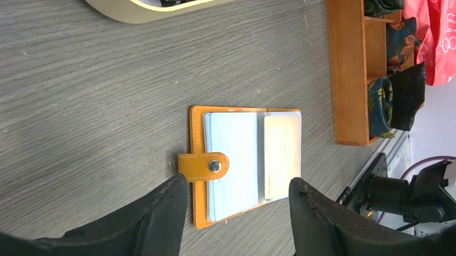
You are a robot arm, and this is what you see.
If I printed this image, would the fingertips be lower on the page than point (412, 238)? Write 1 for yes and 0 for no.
0.
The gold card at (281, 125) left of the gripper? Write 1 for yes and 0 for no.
0
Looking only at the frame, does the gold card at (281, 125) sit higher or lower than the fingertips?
Higher.
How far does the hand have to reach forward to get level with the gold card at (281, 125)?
0.125 metres.
